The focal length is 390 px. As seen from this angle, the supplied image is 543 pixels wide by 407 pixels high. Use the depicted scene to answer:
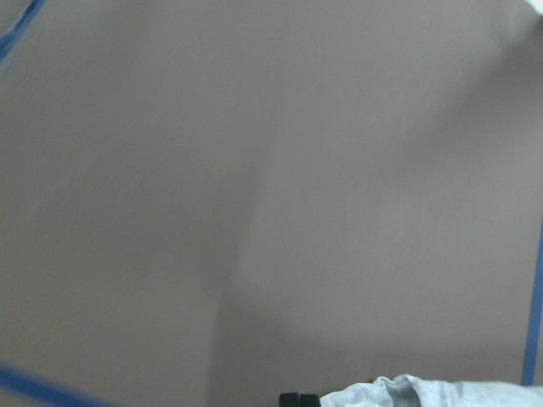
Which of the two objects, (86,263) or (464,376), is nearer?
(86,263)

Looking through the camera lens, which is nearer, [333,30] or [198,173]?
[198,173]

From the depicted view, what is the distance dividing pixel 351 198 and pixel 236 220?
0.265 feet

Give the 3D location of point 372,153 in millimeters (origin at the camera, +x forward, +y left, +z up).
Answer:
(281, -71, 37)

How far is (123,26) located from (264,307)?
0.205 metres

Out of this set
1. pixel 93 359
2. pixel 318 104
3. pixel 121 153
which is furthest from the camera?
pixel 318 104

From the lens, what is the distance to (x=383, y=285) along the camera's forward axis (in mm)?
257

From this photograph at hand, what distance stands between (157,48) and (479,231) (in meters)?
0.259

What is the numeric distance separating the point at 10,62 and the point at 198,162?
129 millimetres

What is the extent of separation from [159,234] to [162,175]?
37 millimetres

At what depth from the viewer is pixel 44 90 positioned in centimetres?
23.9

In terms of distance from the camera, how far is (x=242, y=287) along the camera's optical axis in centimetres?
23.6

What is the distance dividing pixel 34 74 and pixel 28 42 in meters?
0.023

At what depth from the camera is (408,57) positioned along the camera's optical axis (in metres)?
0.311

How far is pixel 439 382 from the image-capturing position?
0.244 metres

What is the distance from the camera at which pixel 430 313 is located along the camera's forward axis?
0.849 feet

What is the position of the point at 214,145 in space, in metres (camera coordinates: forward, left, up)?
(0.255, 0.037, 0.039)

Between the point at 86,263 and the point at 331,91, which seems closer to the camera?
the point at 86,263

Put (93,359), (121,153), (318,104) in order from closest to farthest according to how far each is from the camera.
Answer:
(93,359), (121,153), (318,104)

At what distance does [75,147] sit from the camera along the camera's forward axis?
23.5 cm

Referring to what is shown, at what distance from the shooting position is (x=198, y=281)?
0.231m

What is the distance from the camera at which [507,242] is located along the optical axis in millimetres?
288

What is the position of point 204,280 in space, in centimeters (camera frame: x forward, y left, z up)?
(23.2, 3.9, -4.4)
